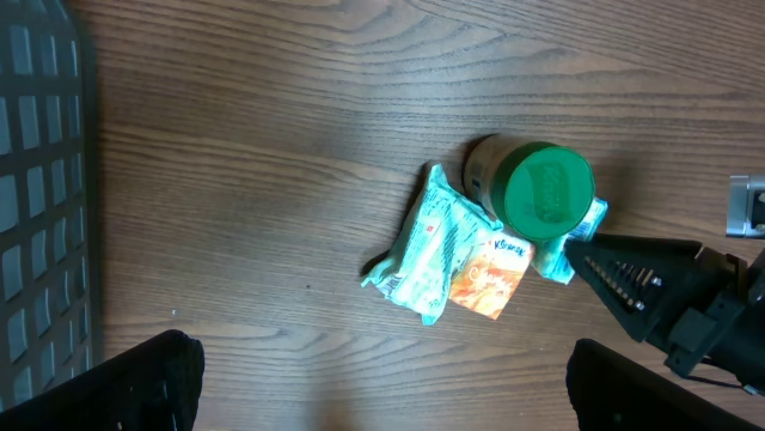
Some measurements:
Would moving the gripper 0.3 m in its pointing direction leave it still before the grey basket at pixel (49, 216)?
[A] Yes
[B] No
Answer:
B
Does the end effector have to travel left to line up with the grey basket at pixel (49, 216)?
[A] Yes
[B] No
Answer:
A
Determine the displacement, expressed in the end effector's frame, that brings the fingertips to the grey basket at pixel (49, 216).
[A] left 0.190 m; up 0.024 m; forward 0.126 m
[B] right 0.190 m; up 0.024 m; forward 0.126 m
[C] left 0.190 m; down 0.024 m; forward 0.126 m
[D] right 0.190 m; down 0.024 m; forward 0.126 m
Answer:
C
